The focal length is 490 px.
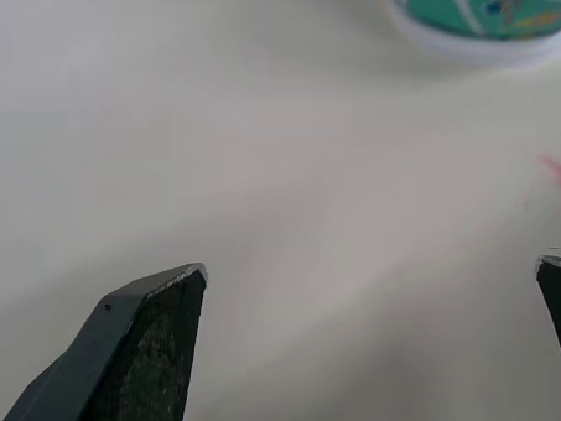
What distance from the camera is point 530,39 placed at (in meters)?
0.25

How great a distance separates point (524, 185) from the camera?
20.2cm

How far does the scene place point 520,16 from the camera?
0.23 metres

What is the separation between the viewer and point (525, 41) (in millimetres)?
253

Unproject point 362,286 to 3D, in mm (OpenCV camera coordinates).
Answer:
(29, 27, 170)

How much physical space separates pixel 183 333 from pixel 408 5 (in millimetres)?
231

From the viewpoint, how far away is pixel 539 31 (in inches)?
9.47

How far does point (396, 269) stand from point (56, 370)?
13.2 centimetres

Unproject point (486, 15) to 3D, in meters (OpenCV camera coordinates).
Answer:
(0.101, -0.096, 0.233)

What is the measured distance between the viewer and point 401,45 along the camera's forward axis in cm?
28.4

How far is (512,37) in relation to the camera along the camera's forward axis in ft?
0.81

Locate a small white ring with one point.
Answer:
(474, 50)

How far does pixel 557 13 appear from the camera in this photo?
0.732ft
